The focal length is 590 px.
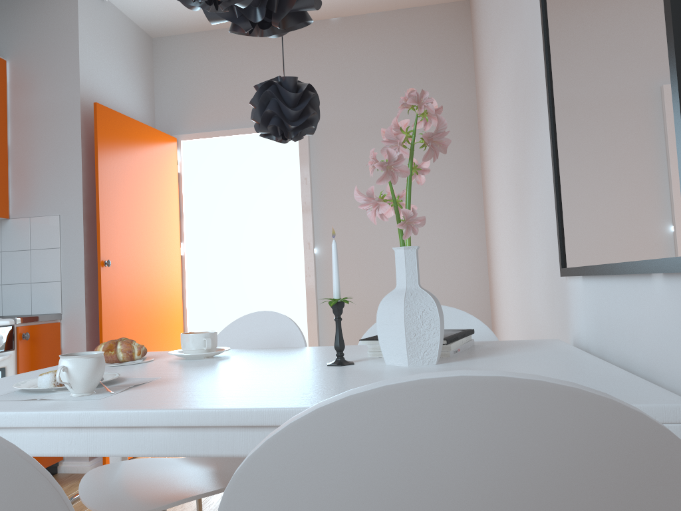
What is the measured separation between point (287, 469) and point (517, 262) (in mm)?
2094

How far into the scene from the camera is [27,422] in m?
0.89

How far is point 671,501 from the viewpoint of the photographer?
46cm

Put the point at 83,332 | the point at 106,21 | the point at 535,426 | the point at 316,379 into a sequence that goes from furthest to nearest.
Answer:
the point at 106,21, the point at 83,332, the point at 316,379, the point at 535,426

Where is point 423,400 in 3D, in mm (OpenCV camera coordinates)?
(75, 112, 438)

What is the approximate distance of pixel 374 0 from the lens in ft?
12.5

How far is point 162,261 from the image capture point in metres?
3.84

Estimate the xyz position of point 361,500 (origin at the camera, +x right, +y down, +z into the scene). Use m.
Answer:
(0.03, 0.20, 0.47)

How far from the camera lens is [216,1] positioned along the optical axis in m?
1.04

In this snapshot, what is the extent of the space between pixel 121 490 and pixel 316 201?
2.71m

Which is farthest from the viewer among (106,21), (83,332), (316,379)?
(106,21)

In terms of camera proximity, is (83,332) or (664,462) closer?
(664,462)

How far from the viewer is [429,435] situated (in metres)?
0.44

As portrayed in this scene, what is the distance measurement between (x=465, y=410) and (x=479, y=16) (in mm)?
3267

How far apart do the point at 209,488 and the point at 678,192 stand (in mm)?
1192

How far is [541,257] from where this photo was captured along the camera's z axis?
6.10ft

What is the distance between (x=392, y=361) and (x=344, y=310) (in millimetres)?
2715

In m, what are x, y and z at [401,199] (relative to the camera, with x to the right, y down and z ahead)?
(0.17, -0.10, 1.24)

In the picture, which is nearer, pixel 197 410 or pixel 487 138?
pixel 197 410

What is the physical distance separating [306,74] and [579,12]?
2.99 meters

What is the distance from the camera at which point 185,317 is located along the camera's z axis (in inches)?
160

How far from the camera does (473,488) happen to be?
45cm
